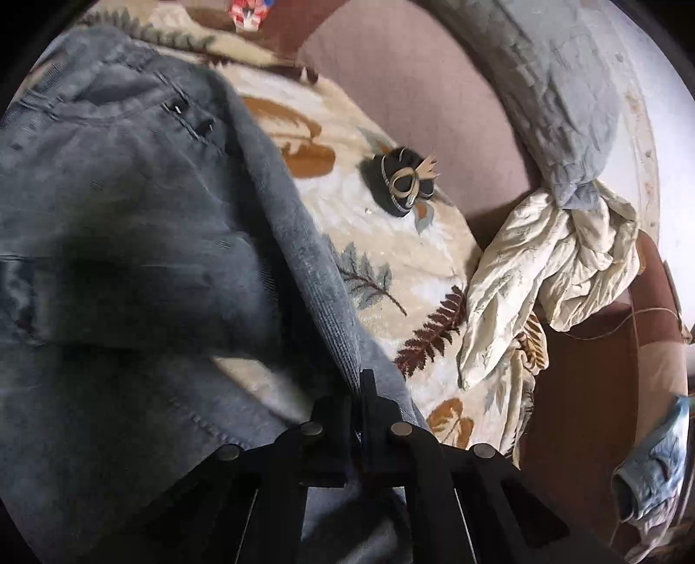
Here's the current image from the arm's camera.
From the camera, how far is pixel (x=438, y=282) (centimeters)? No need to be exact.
Pixel (x=438, y=282) sits about 32 cm away.
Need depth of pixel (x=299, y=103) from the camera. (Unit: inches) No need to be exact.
Estimated at 8 in.
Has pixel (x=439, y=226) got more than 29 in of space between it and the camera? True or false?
False
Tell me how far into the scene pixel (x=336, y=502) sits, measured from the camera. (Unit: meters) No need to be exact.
I'd estimate 0.16 m.
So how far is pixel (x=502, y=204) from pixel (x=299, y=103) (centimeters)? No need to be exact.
Somewhere around 35 cm.
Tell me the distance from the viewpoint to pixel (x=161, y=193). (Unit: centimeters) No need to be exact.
11 cm, roughly.
